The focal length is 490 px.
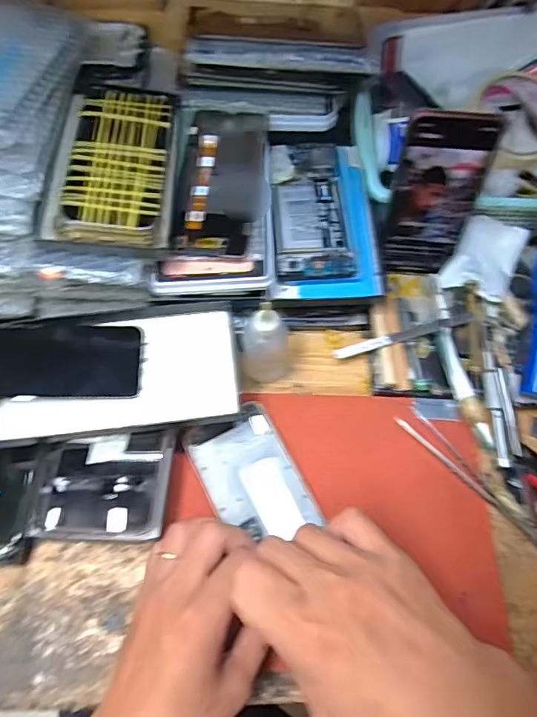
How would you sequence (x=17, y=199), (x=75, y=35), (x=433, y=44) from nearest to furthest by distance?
(x=17, y=199)
(x=75, y=35)
(x=433, y=44)

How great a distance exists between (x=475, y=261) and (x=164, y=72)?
1.174 feet

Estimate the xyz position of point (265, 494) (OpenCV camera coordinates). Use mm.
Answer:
(-3, 106, 379)

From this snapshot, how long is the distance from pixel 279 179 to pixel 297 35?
0.13m

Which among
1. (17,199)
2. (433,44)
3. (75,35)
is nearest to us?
(17,199)

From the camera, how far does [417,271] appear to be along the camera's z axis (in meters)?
0.47

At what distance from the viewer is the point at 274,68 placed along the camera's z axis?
417 millimetres

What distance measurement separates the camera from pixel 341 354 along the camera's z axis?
0.43m

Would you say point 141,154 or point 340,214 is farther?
point 340,214

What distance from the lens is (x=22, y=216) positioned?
1.170 feet

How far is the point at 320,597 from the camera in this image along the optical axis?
0.24 metres

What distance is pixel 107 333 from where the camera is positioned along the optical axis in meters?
0.41

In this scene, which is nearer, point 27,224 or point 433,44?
point 27,224

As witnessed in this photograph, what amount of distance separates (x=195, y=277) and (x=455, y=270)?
0.803 feet

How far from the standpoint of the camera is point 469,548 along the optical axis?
36.6 centimetres

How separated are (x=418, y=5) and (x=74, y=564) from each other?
1.870 feet

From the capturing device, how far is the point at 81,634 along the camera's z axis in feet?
1.13

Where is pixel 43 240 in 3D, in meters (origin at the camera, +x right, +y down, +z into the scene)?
(-0.167, -0.087, 0.361)

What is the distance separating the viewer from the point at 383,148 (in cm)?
45.9

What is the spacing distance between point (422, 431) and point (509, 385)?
0.09 meters

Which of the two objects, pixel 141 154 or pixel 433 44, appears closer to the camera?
pixel 141 154

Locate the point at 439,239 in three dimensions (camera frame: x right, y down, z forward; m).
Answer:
(0.155, -0.108, 0.441)
